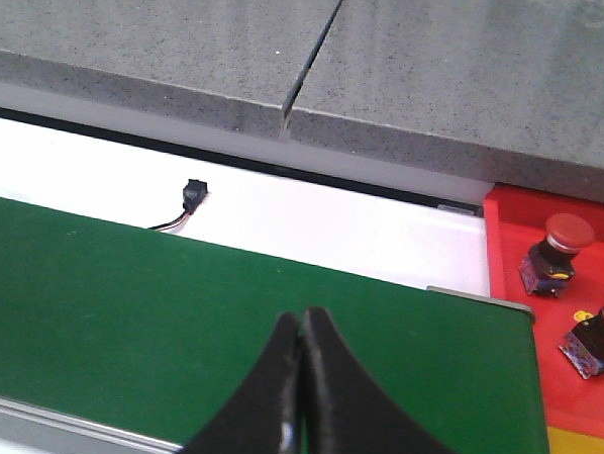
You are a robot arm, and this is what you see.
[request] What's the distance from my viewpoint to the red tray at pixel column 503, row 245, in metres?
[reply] 0.505 metres
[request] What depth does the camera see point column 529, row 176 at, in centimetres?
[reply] 47.7 centimetres
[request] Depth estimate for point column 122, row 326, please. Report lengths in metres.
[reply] 0.330 metres
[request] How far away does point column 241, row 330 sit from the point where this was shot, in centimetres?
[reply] 33.5 centimetres
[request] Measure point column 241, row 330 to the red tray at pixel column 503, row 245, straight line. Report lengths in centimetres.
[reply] 30.1 centimetres
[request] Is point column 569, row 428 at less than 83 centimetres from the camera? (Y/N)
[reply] Y
